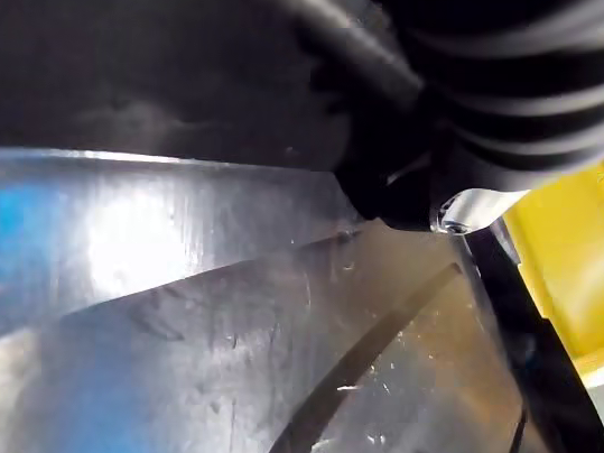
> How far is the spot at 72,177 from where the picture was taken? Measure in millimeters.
approx. 72 mm
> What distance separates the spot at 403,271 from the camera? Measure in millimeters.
approx. 135 mm
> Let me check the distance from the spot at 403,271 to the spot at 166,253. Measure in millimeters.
approx. 93 mm
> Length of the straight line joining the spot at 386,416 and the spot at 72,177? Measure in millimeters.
approx. 101 mm
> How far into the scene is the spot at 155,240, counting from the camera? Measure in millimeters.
approx. 77 mm
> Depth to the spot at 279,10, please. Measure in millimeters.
approx. 57 mm
